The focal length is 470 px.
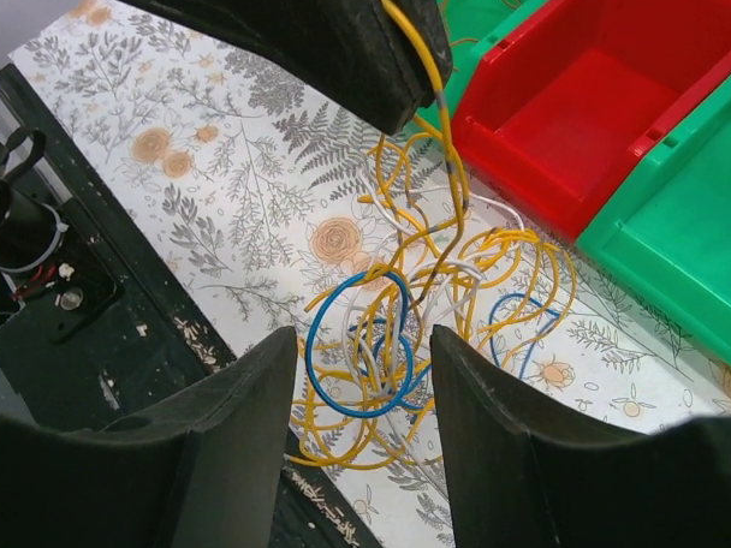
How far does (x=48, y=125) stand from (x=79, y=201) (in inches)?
4.53

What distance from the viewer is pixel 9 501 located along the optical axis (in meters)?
0.036

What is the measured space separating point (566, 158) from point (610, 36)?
11.2 centimetres

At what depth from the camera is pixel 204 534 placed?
70 mm

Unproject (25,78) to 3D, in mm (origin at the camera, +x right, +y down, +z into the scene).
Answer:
(-374, -215, 516)

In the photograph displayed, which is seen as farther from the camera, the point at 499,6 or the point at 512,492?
the point at 499,6

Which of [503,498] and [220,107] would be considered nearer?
[503,498]

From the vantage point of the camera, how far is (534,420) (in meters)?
0.077

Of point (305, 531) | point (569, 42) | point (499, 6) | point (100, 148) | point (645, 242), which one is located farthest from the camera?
point (100, 148)

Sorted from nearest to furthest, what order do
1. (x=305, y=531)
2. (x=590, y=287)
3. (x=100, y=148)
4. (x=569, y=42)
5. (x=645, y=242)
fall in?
(x=645, y=242), (x=305, y=531), (x=590, y=287), (x=569, y=42), (x=100, y=148)

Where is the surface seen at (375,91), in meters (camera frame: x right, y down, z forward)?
(0.002, -0.030, 0.078)

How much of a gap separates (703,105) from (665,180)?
6.1cm

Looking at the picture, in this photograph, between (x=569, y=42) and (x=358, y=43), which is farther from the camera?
(x=569, y=42)

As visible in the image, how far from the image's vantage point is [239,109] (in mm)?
439

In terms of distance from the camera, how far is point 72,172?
45.1cm

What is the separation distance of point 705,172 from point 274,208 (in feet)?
1.059

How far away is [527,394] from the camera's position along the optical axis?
3.57 inches

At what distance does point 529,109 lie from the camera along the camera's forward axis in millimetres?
379

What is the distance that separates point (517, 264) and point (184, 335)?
0.261m

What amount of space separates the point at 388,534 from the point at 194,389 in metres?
0.238

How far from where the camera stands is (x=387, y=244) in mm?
359

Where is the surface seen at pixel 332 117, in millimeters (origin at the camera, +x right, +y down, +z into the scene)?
(-29, -138, 417)

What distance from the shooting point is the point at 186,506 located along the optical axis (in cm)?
6.1
